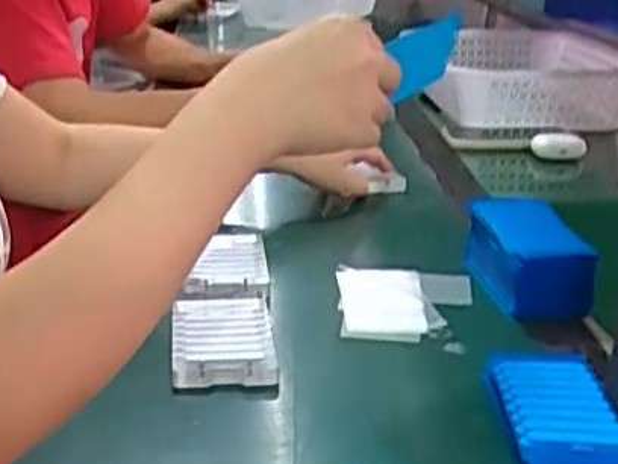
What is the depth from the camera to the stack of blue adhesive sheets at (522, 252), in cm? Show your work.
Edge pixels: (463, 259), (598, 259)
True size across the line of sight ~ 10.1 cm
Size in pixels = 598 - 463 = 135 px
Focal length ~ 920 px
Distance from the camera = focal length * true size / size in pixels = 920 * 10.1 / 135 = 68.8 cm
